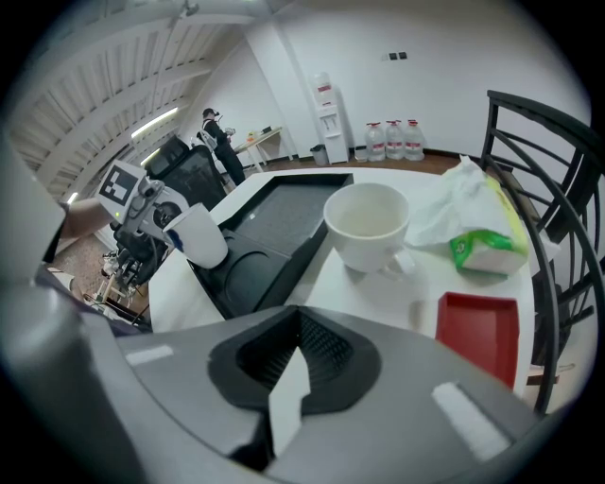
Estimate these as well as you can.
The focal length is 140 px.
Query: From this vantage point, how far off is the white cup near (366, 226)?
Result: 7.4 inches
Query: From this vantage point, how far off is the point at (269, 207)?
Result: 13.0 inches
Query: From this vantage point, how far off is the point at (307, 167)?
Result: 96.8 inches
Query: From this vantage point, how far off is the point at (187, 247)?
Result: 7.2 inches
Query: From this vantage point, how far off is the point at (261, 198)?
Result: 14.2 inches
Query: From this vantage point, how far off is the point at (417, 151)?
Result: 56.3 inches
